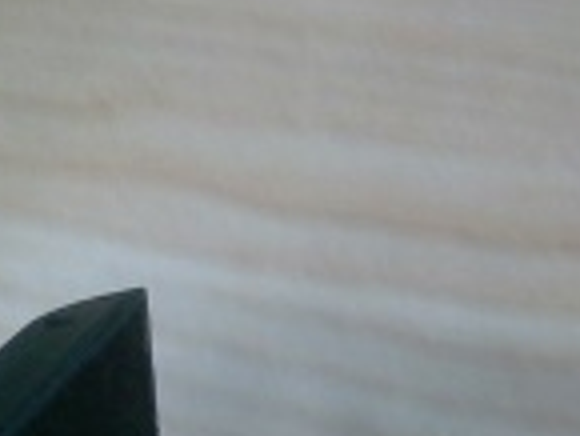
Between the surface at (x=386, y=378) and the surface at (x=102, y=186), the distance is 65 mm.
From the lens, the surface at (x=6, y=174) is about 168 mm away.
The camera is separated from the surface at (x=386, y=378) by 130 mm.
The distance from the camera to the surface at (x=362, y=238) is 146 mm.
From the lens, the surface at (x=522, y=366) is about 127 mm away.
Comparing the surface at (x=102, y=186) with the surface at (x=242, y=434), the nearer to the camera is the surface at (x=242, y=434).
